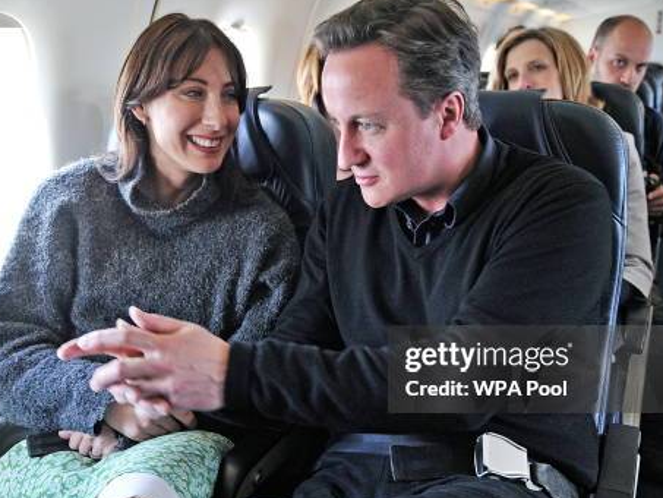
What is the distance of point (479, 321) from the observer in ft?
4.90

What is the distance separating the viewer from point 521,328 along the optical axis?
1504 millimetres

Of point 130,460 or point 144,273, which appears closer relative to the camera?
point 130,460

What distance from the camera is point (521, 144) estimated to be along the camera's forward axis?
199 cm

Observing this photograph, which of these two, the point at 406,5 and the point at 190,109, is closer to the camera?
the point at 406,5

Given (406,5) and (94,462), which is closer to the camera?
(406,5)

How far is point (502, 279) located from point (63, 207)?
116 centimetres

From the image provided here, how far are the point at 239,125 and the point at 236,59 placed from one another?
19 cm

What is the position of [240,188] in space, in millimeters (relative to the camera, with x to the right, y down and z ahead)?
(-230, -154, 2131)

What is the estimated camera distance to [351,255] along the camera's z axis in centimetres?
180

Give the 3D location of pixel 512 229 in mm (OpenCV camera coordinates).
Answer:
(332, -36, 1554)

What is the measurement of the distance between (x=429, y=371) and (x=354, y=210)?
480 mm

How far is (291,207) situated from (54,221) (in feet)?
1.98

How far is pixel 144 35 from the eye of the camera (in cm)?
211

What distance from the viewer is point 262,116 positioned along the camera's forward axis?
225cm

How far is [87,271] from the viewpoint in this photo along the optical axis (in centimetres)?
207

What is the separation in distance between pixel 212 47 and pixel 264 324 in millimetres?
706

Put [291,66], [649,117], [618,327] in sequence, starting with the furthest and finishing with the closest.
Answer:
1. [291,66]
2. [649,117]
3. [618,327]

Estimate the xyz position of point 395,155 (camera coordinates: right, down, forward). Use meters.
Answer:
(0.12, -0.17, 1.60)

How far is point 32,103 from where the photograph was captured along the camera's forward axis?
2.73 metres

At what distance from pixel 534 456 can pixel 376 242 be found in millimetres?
531

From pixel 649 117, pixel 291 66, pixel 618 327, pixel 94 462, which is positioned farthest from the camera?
pixel 291 66

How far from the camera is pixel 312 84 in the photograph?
2865mm
